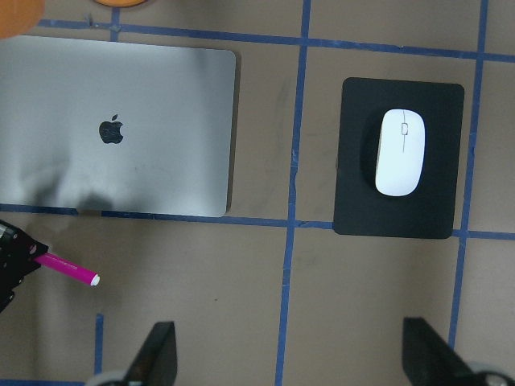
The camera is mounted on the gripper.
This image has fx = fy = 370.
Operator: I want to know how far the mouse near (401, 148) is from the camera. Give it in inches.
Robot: 18.7 inches
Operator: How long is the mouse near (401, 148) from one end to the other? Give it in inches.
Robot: 4.4 inches
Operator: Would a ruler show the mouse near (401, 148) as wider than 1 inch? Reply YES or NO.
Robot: YES
